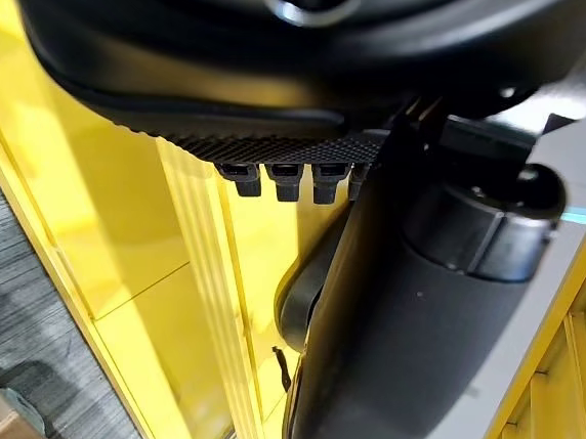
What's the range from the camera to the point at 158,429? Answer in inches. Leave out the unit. 28.1
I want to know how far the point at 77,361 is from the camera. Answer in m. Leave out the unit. 0.720
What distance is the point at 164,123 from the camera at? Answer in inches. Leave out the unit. 2.6
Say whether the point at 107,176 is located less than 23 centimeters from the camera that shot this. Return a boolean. false
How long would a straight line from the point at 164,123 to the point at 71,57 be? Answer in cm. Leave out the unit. 1.8
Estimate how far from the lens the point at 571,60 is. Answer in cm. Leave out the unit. 4.2
